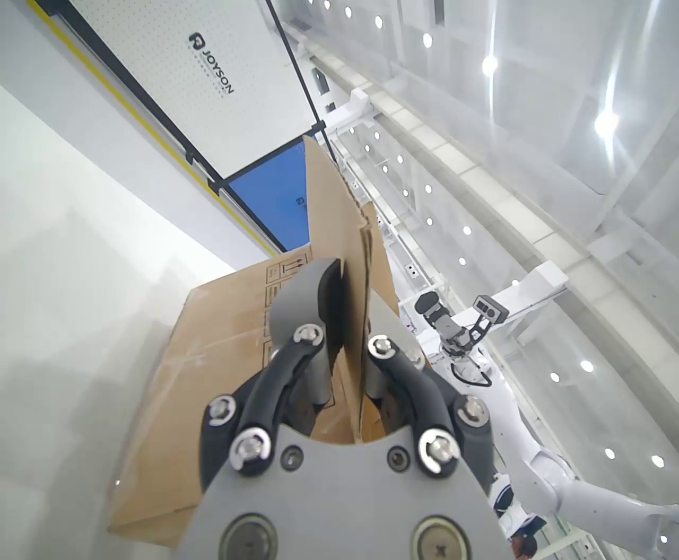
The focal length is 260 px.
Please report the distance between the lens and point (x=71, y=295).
21.2cm

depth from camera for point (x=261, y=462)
6.1cm

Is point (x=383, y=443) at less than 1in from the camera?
no

